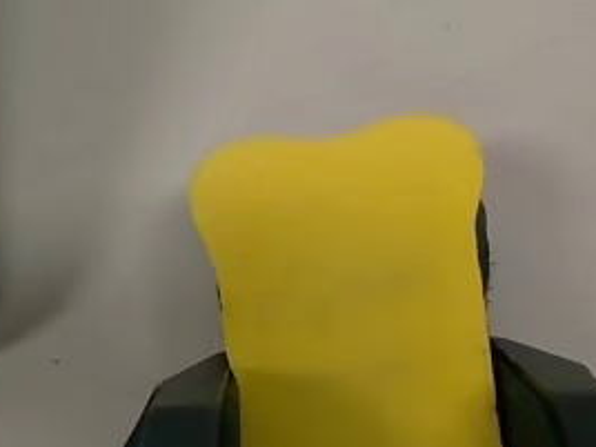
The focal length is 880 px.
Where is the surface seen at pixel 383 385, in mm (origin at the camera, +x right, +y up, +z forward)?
(9, -16, 88)

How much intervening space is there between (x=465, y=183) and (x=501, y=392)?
0.023 m

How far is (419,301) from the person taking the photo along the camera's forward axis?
3.59 inches

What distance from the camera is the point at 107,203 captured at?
11.5 cm

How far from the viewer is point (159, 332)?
0.353 feet

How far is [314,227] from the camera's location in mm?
97

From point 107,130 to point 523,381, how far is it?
0.065 metres

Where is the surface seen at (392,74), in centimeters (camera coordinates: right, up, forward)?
(1.2, 1.9, 11.6)

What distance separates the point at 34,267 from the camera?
0.114 meters

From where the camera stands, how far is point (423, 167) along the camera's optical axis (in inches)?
3.86

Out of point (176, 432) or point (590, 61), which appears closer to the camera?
point (176, 432)

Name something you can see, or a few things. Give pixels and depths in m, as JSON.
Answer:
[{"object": "eraser", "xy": [368, 414], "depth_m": 0.087}]

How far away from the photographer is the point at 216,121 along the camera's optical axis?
11.6 cm

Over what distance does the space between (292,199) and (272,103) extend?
22 millimetres

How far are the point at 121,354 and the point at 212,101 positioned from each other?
0.035 meters

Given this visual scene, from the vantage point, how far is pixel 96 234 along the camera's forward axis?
4.48 inches

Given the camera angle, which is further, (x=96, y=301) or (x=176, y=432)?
(x=96, y=301)
